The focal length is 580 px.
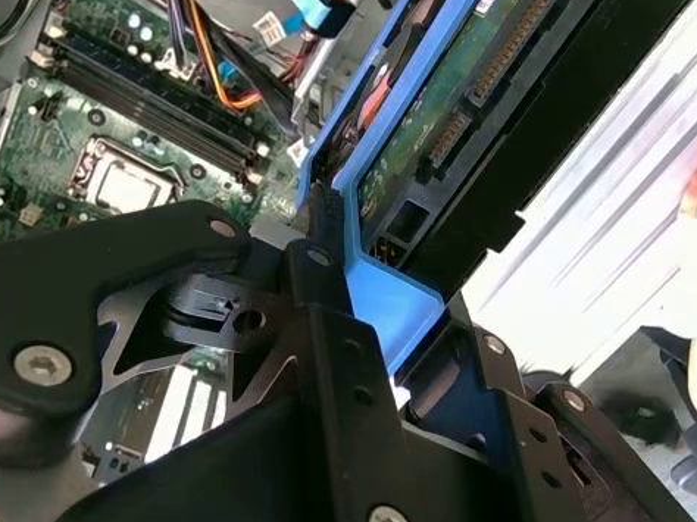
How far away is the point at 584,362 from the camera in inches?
20.98

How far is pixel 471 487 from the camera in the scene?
8.4 centimetres

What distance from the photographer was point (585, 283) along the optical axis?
490mm

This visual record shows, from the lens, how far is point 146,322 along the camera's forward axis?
10.1 cm

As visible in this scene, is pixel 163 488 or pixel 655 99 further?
pixel 655 99

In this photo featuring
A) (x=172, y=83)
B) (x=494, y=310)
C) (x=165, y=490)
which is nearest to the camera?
(x=165, y=490)

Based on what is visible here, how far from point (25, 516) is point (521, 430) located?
70mm

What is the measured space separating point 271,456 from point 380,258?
0.234ft

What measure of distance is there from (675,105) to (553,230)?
0.119 metres

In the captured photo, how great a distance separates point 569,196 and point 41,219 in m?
0.397

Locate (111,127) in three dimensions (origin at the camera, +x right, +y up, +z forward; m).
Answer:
(-0.161, 0.091, 0.394)

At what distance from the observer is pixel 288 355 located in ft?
0.305

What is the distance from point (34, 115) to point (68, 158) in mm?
34

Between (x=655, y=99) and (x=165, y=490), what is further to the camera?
(x=655, y=99)

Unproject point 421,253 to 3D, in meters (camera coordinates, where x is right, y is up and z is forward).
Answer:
(0.016, 0.002, 0.134)

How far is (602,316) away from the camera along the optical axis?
0.508m

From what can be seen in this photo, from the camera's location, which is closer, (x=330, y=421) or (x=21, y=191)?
(x=330, y=421)

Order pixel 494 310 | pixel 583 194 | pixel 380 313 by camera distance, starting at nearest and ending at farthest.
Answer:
pixel 380 313
pixel 583 194
pixel 494 310

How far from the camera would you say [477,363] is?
11.5 centimetres

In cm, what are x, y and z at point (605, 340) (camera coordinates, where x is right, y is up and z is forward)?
(22.9, -7.1, 52.1)

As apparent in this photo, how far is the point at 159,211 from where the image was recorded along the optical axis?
104mm

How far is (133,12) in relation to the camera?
0.358 m

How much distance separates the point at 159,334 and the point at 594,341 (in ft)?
1.619
